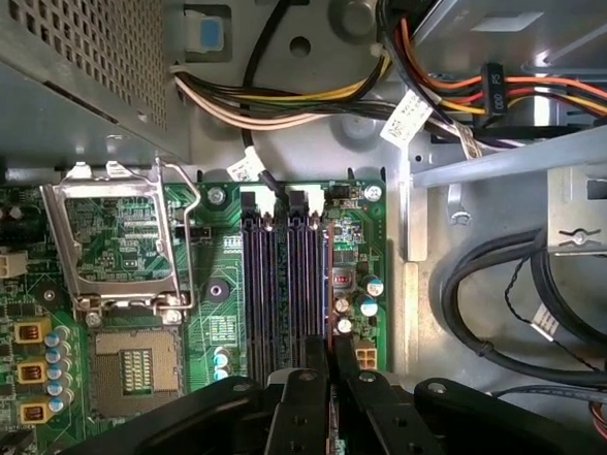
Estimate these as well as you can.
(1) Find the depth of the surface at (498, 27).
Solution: 139 millimeters
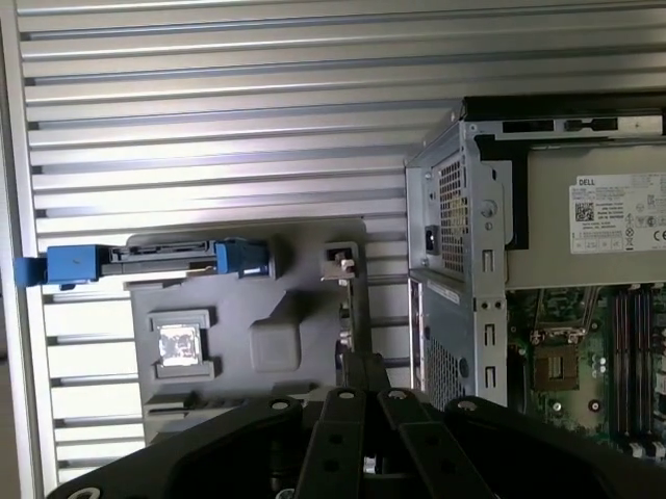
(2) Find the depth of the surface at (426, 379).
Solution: 324 millimeters
